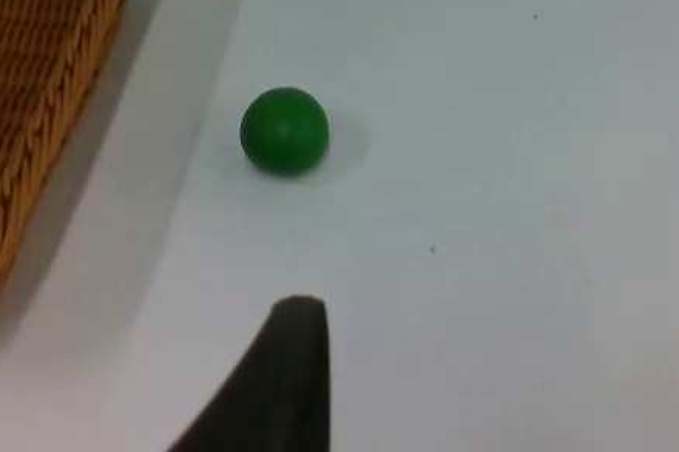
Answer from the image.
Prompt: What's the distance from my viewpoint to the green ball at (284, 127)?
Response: I'd say 18.0 inches.

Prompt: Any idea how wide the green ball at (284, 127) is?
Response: Close to 1.7 inches.

